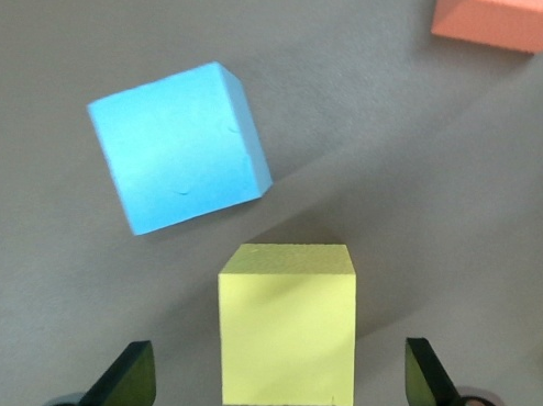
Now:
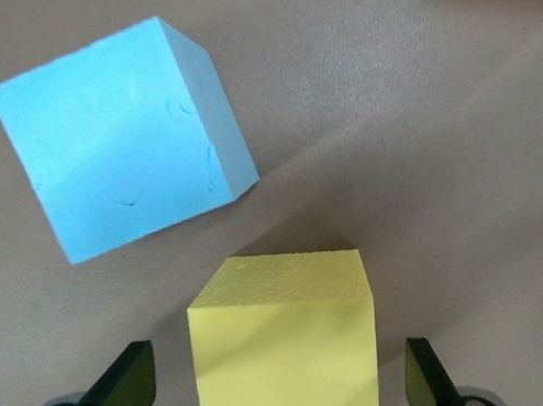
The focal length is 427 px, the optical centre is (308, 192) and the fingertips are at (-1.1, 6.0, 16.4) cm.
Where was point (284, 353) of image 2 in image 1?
[287, 312]
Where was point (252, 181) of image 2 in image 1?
[269, 184]
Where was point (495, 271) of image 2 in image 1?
[451, 269]
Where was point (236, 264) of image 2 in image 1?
[250, 249]
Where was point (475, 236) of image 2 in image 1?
[438, 240]
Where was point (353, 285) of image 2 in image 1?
[341, 266]
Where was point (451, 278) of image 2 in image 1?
[417, 272]
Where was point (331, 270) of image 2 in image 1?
[325, 256]
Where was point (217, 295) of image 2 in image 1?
[239, 267]
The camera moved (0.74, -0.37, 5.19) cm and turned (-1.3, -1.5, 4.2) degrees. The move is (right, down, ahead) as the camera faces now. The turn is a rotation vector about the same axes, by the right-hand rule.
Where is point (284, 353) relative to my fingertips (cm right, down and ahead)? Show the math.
Match in image 1: (287, 312)
Lens distortion: small
Without the rotation = (287, 312) rotated by (1.3, 1.5, -4.2) degrees = (307, 302)
Shift in y = 302 - 353 = -51 px
Pixels from centre = 302 - 192 = 110 px
Depth = (focal length * move down - pixels from centre * move ahead) / shift = (427 * (-0.37) - 110 * 5.19) / (-51) = (-157.99 - 570.9) / (-51) = -728.89 / (-51) = 14.3 cm
Right of the camera = (x - centre x) * depth / focal length = (284 - 308) * 14.3 / 427 = -0.8 cm
Down from the camera = (y - centre y) * depth / focal length = (353 - 192) * 14.3 / 427 = 5.4 cm
Offset = (right, down, depth) - fingertips = (-0.8, 5.4, 14.3) - (-1.1, 6.0, 16.4) = (0.3, -0.6, -2.1) cm
Between the fingers? yes
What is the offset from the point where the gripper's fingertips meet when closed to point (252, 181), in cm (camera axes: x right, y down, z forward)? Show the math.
Match in image 1: (269, 184)
Lens distortion: small
Without the rotation = (269, 184) rotated by (1.3, 1.5, -4.2) degrees = (279, 177)
Shift in x = 279 - 252 = 27 px
Pixels from centre = 279 - 308 = -29 px
Depth = (focal length * move right - pixels from centre * move ahead) / shift = (427 * 0.74 - (-29) * 5.19) / 27 = (315.98 - (-150.51)) / 27 = 466.49 / 27 = 17.3 cm
Right of the camera = (x - centre x) * depth / focal length = (252 - 308) * 17.3 / 427 = -2.3 cm
Down from the camera = (y - centre y) * depth / focal length = (181 - 192) * 17.3 / 427 = -0.4 cm
Offset = (right, down, depth) - fingertips = (-2.3, -0.4, 17.3) - (-1.1, 6.0, 16.4) = (-1.2, -6.4, 0.9) cm
Between the fingers? no
